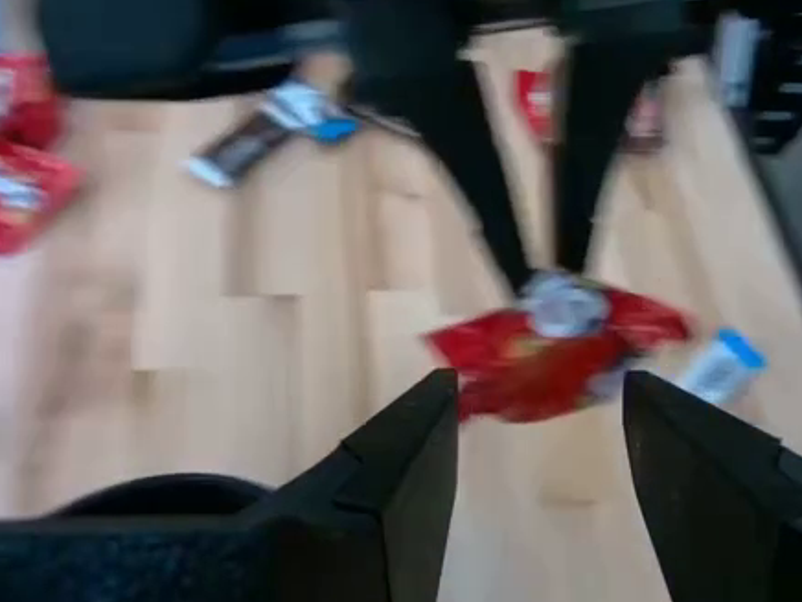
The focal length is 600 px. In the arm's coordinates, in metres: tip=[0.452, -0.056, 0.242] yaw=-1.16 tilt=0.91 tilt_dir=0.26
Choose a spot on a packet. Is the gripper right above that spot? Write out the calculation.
Packet: pixel (560, 345)
Where the gripper would land: (528, 418)
Error right in the picture: about 0.006 m
Error up in the picture: about 0.015 m
Picture right, in the arm's axes = (cos(yaw), sin(yaw)) = (cos(-1.16), sin(-1.16)) = (0.399, -0.917)
Picture up, in the arm's axes = (-sin(yaw), cos(yaw)) = (0.917, 0.399)
Move = error right * picture right + error up * picture up = 0.006 * (0.399, -0.917) + 0.015 * (0.917, 0.399) = (0.016, 0.000) m
New position = tip + move = (0.452, -0.056) + (0.016, 0.000) = (0.468, -0.056) m
Length of the move = sqrt(0.016^2 + 0.000^2) = 0.016 m
Lined up (within 0.02 m)? 0.016 < 0.02, so yes
